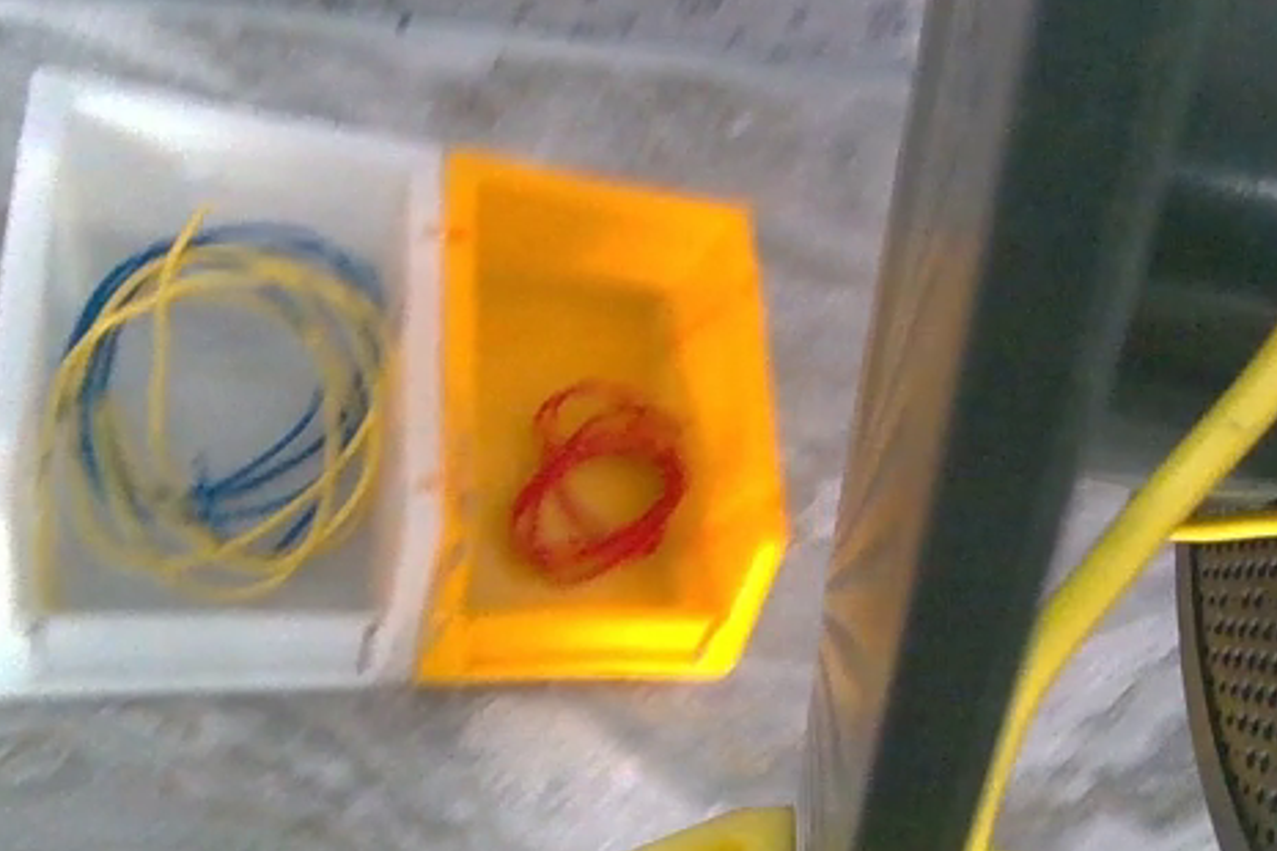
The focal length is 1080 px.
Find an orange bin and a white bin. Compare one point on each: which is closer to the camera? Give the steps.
Orange bin: pixel (583, 278), depth ~ 45.2 cm
White bin: pixel (119, 160), depth ~ 33.5 cm
Comparison: 33.5 < 45.2
Answer: white bin
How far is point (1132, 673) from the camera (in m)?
0.560
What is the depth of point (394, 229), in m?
0.373
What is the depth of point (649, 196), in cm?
41.2
